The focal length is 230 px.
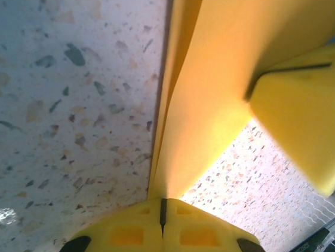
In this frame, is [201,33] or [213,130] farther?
[213,130]

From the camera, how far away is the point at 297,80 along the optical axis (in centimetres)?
7.2

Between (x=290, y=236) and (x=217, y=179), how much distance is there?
0.242 m

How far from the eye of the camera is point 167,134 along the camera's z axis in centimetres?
7.5

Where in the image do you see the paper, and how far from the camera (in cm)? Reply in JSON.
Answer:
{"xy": [219, 72], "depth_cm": 7.3}

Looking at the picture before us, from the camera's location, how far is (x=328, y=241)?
1.566ft

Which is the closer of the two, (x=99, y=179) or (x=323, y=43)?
(x=99, y=179)

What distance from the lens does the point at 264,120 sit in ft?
0.277

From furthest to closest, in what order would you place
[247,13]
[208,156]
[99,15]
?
[208,156], [247,13], [99,15]

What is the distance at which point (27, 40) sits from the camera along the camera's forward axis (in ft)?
0.138

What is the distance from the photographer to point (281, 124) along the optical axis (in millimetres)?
78

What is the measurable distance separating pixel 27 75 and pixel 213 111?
58 mm

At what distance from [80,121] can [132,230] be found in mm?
37

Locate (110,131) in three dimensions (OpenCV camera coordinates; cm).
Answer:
(-1.6, 0.2, 6.3)

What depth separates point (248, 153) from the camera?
114mm

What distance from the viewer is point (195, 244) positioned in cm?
7.1

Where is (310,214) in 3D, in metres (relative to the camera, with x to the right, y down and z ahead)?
(0.176, 0.108, 0.289)

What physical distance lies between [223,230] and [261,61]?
0.057 meters
